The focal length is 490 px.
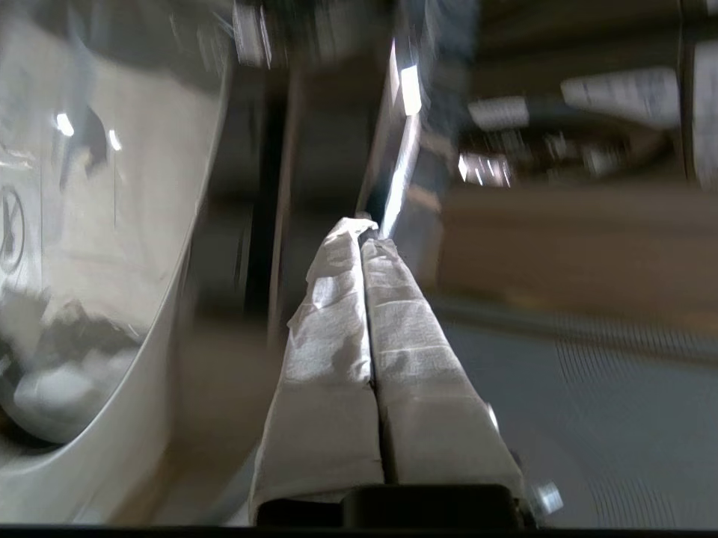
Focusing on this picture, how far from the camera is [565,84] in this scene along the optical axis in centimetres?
81.8

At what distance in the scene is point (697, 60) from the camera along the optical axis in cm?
71.0

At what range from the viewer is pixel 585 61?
2.500 feet

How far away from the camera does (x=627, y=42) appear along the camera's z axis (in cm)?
71.1

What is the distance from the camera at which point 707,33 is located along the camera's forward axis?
2.220ft

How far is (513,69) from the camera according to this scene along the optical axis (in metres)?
0.815

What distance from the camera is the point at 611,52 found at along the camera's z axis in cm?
73.6

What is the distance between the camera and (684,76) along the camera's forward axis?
736mm

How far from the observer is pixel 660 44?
703 millimetres
